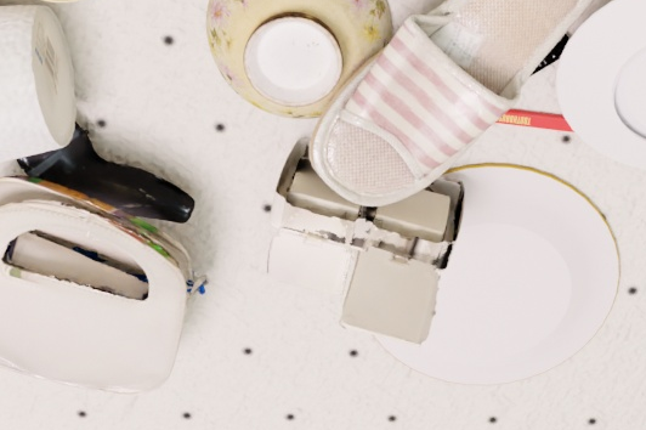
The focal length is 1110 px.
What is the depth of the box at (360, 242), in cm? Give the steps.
Opposite edges: (277, 185), (457, 237)
True size ≈ 14.1 cm
Size in the image = √((457 − 277)² + (237 − 185)²) = 187 px
Depth = focal length × true size ÷ size in the image = 1110 × 14.1 ÷ 187 = 83.7 cm
